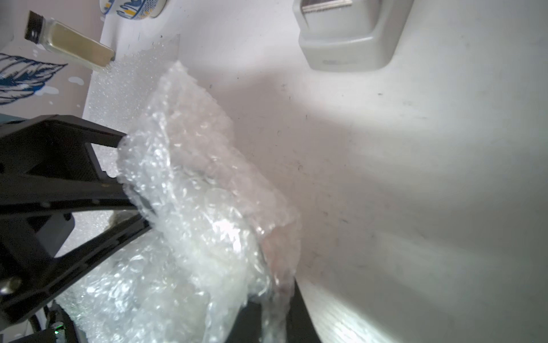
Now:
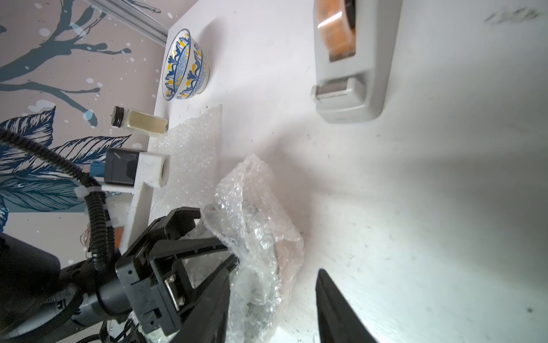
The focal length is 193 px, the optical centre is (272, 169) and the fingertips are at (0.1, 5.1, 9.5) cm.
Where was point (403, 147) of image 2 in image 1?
[414, 115]
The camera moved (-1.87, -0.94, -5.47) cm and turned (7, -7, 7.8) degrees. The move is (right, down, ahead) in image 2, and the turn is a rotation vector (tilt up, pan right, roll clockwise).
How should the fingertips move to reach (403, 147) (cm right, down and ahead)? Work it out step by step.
Match in image 1: (414, 115)
Lens distortion: small
Corrected for the turn = (414, 115) rotated by (-7, 7, -7.8) degrees = (440, 114)
Disparity in x = 440 − 403 = 37 px
Pixels from centre = 440 − 272 = 168 px
Depth = (focal length × move right − pixels from centre × move ahead) ÷ disparity = (193 × (-1.87) − 168 × (-5.47)) ÷ 37 = (-360.91 − (-918.96)) ÷ 37 = 558.05 ÷ 37 = 15.1 cm
Right of the camera = (x − centre x) × depth ÷ focal length = (403 − 272) × 15.1 ÷ 193 = 10.2 cm
Down from the camera = (y − centre y) × depth ÷ focal length = (147 − 169) × 15.1 ÷ 193 = -1.7 cm
From the fingertips = (right, down, depth) − fingertips = (10.2, -1.7, 15.1) − (0.1, 5.1, 9.5) = (10.1, -6.8, 5.6) cm
Would closing now pinch that exact spot? no
